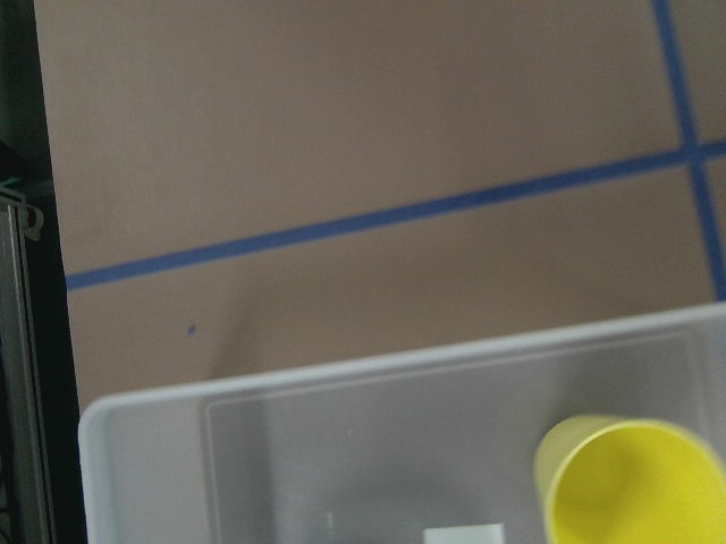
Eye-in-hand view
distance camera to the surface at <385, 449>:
31.4 centimeters
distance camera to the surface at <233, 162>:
34.1 centimeters
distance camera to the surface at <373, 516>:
31.1 centimeters
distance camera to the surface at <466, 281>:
31.9 centimeters
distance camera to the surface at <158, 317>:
33.7 centimeters
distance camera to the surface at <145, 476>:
32.7 centimeters
